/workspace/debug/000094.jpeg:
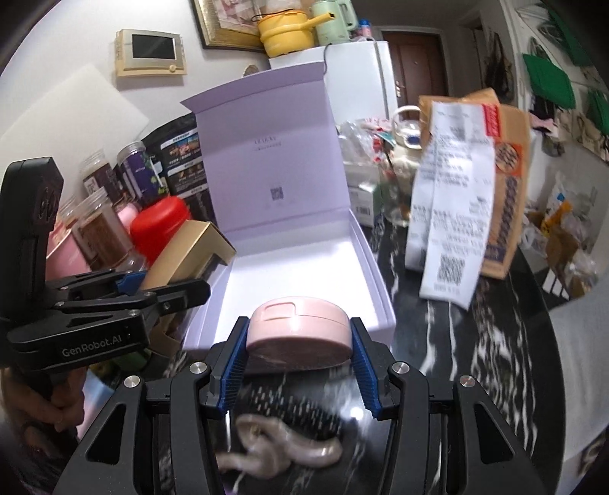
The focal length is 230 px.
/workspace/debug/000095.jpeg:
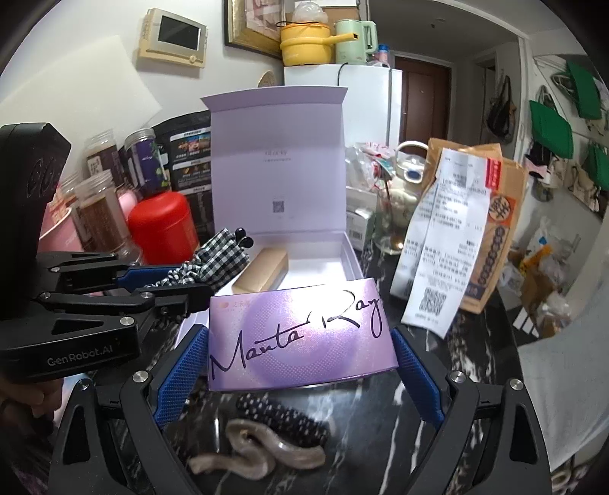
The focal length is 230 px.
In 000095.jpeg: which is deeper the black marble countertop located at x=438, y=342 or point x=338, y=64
point x=338, y=64
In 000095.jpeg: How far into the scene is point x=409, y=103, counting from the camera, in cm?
roughly 268.6 cm
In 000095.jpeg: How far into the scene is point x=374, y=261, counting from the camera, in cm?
roughly 41.2 cm
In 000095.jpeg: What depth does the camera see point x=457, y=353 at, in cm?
roughly 24.9 cm
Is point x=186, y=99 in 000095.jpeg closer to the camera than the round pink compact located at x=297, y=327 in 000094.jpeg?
no
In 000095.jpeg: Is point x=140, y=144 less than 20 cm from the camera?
no
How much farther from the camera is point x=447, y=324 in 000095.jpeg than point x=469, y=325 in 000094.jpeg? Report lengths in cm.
4.0 cm
